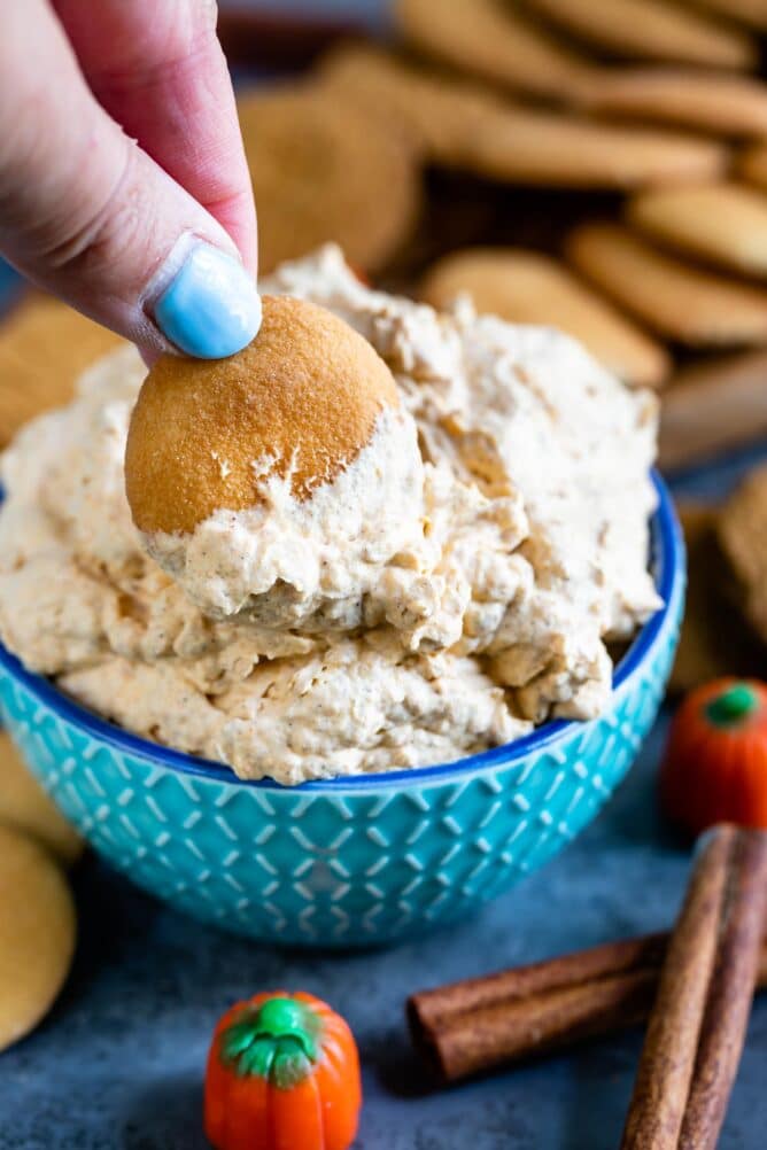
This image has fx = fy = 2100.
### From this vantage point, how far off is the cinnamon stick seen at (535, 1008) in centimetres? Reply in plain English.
31.7 centimetres from the camera.

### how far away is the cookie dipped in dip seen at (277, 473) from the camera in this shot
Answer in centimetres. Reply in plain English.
The cookie dipped in dip seen at (277, 473) sits about 27.7 centimetres away.

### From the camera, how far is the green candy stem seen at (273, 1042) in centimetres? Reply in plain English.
Roughly 29.7 centimetres.

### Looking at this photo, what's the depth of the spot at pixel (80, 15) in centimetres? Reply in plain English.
About 26.9 centimetres.

